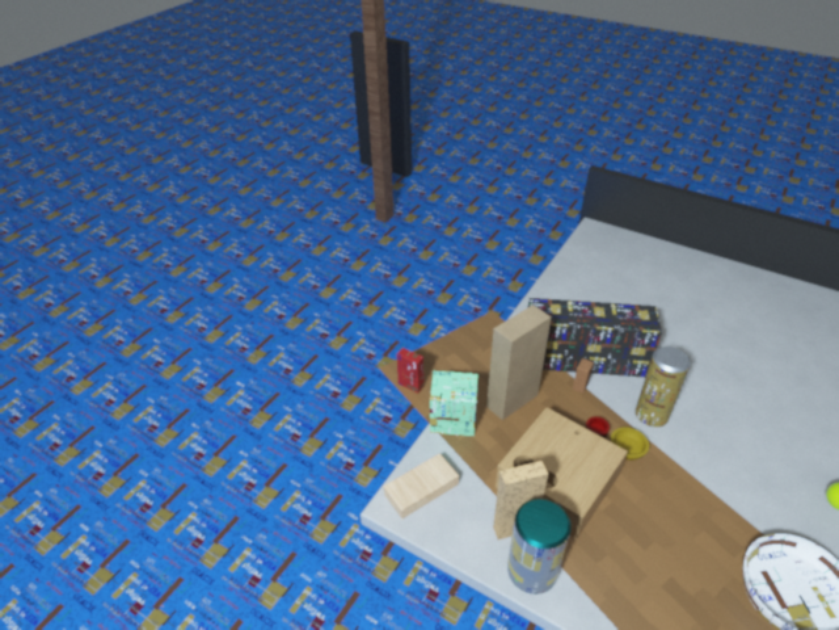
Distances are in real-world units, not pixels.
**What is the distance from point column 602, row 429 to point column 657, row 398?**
Approx. 3.9 inches.

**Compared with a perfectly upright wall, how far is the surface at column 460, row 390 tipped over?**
Approx. 90°.

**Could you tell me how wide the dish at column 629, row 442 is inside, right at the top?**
Approx. 1.9 inches.

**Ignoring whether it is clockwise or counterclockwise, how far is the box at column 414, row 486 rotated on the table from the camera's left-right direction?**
Approx. 34°.

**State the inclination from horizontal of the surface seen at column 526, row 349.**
Approx. 90°.

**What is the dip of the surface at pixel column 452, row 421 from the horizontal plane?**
Approx. 90°.

